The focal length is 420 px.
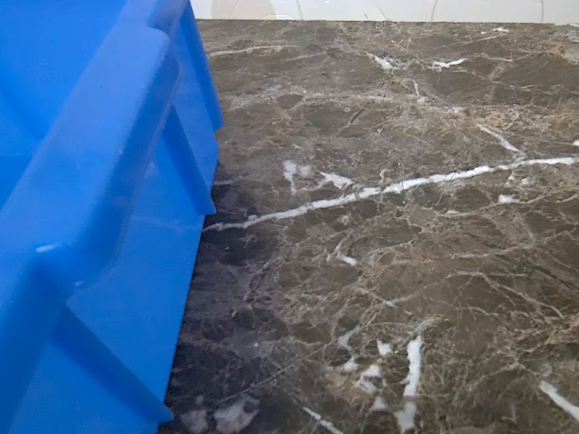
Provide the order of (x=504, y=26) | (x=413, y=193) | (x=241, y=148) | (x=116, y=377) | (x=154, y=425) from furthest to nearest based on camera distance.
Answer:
(x=504, y=26), (x=241, y=148), (x=413, y=193), (x=154, y=425), (x=116, y=377)

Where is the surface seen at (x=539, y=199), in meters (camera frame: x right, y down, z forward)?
(0.137, -0.010, 0.209)

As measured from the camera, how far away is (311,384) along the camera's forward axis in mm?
169

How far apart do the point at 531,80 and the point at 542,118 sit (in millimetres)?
43

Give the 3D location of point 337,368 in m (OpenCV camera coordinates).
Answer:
(0.020, 0.059, 0.171)

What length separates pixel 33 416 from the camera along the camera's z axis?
0.351 ft

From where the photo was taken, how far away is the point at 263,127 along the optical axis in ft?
0.94

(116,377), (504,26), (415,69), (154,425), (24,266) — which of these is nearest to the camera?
(24,266)

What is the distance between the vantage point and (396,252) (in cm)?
20.4

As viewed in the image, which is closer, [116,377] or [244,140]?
[116,377]

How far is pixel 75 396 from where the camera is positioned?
0.12m

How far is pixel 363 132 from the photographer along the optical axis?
27.0cm

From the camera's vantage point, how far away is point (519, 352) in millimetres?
157

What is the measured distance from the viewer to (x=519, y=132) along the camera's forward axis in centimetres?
24.8

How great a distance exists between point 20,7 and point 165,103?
0.414ft

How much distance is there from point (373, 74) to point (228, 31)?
13.1 centimetres

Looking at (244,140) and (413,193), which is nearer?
(413,193)

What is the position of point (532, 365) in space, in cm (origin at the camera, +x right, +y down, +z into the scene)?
(10.0, 5.7, 15.2)

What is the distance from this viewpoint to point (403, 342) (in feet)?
0.56

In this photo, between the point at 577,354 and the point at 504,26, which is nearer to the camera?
the point at 577,354

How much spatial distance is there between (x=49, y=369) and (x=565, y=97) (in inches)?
12.07

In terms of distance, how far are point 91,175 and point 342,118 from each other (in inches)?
7.58

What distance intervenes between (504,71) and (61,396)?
309 millimetres
